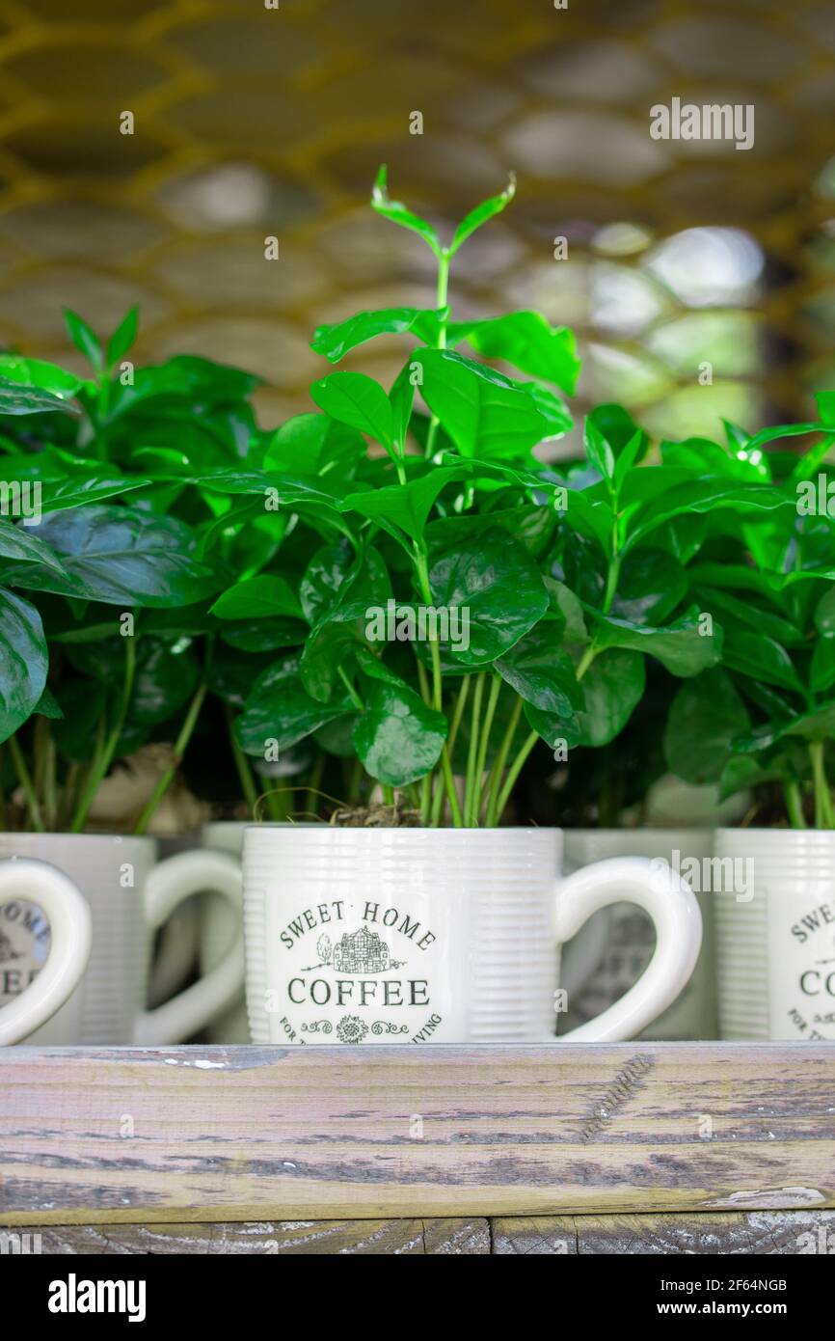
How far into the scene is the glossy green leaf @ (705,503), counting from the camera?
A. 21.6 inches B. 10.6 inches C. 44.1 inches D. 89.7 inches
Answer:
A
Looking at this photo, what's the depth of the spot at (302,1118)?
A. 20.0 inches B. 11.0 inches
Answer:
A
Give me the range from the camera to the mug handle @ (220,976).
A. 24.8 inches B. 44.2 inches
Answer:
A
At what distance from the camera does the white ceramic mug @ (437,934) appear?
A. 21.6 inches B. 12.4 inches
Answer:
A
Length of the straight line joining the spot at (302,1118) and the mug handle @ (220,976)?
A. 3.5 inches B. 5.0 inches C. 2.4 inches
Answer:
B
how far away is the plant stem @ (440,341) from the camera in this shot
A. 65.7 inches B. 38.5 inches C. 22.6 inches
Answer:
C
